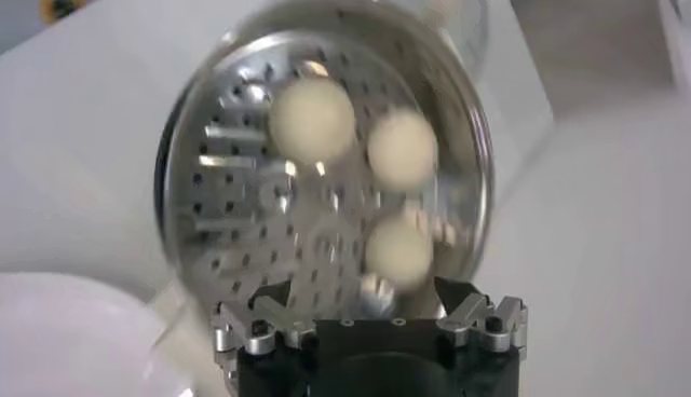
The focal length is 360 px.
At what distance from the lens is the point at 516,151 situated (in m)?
0.707

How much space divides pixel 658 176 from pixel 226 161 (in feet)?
2.132

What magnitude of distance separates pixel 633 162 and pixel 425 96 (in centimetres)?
47.6

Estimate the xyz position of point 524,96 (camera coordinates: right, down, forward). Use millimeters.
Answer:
(350, -213, 713)

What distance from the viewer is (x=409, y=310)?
34.6 cm

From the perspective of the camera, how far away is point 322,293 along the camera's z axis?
0.344 meters

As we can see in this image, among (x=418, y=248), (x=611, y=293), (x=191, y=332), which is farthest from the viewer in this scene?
(x=611, y=293)

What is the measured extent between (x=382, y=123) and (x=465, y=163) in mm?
97

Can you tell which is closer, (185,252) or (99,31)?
(185,252)

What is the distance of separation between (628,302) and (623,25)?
0.860 m

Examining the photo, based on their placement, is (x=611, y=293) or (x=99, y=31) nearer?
(x=99, y=31)

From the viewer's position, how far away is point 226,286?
0.975 ft

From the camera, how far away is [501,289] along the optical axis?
560 mm

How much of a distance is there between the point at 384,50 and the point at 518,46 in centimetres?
49.0

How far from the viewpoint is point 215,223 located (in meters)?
0.287

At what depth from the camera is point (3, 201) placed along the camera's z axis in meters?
0.330

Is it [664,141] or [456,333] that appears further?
[664,141]

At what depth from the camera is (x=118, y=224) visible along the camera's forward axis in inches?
14.92

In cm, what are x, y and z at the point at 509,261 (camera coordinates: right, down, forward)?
(26.4, 9.8, 59.1)

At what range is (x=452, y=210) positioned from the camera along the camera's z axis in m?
0.385

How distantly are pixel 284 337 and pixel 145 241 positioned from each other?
1.032 feet

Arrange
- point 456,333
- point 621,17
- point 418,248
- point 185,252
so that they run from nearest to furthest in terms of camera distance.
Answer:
point 456,333, point 185,252, point 418,248, point 621,17

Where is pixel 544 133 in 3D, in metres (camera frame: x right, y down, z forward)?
(0.415, -0.148, 0.757)
